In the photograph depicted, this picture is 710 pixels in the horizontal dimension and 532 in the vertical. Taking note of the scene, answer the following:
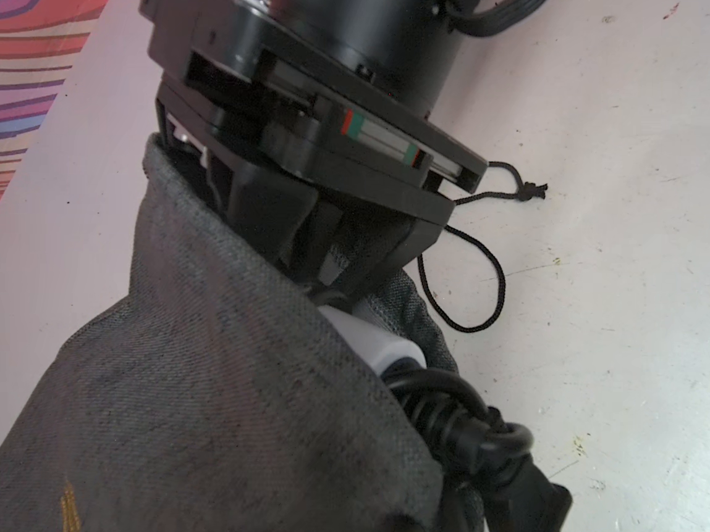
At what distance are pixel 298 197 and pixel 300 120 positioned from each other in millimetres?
18

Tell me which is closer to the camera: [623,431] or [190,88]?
[190,88]

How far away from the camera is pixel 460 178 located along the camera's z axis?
0.152 meters

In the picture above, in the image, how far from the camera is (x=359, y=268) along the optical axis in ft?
0.494

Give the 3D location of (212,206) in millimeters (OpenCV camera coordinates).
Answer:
(-39, -16, 128)

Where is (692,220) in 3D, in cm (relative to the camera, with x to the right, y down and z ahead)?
(17.8, -2.3, 19.3)

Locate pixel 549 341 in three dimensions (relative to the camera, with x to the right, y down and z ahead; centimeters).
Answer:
(10.7, 3.9, 21.3)

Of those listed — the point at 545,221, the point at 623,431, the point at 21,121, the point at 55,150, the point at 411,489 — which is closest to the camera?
the point at 411,489

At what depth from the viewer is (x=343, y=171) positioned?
0.114 meters

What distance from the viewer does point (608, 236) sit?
211 millimetres

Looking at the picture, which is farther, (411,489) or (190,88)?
(190,88)

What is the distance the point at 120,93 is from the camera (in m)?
0.462

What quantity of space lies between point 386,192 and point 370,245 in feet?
0.090

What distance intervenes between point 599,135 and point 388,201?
0.176 meters

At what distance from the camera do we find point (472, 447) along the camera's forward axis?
0.297ft

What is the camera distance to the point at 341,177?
114 millimetres

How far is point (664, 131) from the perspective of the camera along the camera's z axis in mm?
211

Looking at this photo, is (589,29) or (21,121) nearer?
(589,29)

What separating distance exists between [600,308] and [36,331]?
46.2 cm

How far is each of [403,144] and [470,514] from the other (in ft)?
0.312

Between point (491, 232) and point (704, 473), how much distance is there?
0.512 feet

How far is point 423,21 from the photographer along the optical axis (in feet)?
0.371

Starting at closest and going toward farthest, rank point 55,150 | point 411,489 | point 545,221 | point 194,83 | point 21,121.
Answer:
point 411,489
point 194,83
point 545,221
point 55,150
point 21,121
